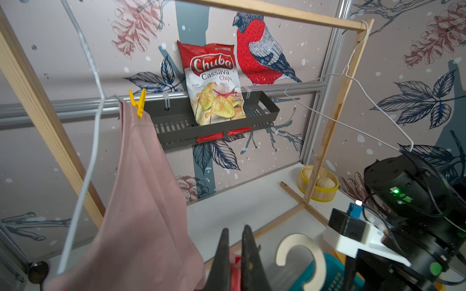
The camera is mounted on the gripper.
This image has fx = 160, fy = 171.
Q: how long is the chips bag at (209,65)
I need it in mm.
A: 231 millimeters
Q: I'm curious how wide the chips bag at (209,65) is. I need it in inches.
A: 6.3 inches
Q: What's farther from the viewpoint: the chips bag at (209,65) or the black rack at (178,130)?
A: the chips bag
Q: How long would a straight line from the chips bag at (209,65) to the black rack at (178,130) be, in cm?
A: 22.0 centimeters
